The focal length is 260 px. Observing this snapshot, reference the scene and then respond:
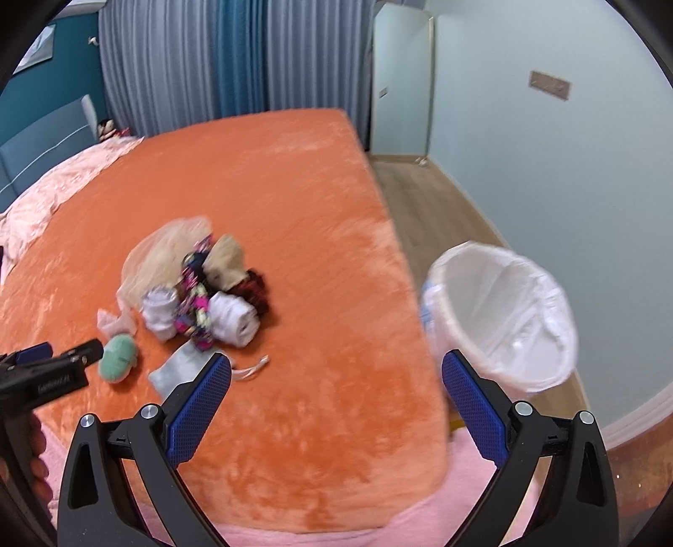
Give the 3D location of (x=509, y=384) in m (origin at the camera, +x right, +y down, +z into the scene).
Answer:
(0.185, 0.110, 0.223)

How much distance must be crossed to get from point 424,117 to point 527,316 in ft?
6.64

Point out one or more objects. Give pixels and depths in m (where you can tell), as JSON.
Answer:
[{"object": "blue headboard", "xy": [46, 139]}, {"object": "white liner", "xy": [505, 316], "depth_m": 0.414}, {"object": "pink blanket", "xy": [449, 513]}]

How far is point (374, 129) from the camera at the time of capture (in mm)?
1828

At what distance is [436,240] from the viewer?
1.22 metres

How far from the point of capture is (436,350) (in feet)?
1.01

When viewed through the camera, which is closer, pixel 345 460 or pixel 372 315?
pixel 345 460

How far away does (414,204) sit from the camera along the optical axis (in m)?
1.46

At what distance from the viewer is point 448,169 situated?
1.63m

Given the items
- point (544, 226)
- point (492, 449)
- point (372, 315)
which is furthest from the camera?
point (544, 226)

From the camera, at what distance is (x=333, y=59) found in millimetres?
1385

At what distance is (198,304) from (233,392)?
0.11 meters

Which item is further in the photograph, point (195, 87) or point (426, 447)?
point (195, 87)

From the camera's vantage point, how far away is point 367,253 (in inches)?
15.99

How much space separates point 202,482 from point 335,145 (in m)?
0.89

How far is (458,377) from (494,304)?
0.41 meters

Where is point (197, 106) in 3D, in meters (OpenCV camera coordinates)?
(-1.130, -1.420, 1.513)

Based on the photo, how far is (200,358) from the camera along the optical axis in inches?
10.28
